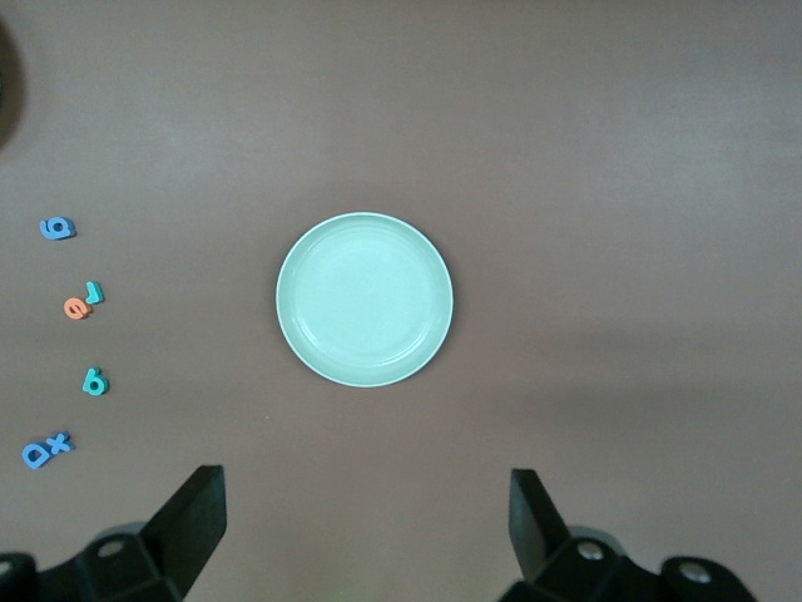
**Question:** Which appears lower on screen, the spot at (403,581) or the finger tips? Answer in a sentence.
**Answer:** The spot at (403,581) is lower in the frame.

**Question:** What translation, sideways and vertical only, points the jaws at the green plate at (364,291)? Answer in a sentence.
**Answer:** The offset is 3.2 centimeters to the left and 2.6 centimeters up.

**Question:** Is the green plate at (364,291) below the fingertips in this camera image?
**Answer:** No.

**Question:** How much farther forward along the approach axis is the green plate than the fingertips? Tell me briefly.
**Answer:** 40.6 centimeters from the fingertips.

